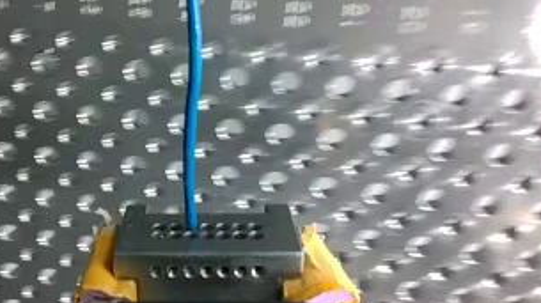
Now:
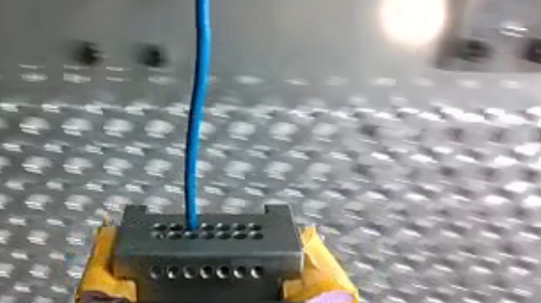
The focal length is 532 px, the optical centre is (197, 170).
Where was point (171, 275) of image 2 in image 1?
moved
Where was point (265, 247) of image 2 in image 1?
moved
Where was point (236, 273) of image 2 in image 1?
moved
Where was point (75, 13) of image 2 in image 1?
out of view
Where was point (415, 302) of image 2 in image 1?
out of view
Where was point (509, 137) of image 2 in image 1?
out of view
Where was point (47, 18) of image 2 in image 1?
out of view
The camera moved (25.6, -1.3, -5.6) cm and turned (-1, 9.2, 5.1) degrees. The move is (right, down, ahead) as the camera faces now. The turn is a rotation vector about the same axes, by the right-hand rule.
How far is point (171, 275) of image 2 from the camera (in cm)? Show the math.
In image 1: it moved, so can't triangulate
Estimated depth ≈ 11.6 cm
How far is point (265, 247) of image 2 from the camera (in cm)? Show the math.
In image 1: it moved, so can't triangulate
Estimated depth ≈ 11.6 cm
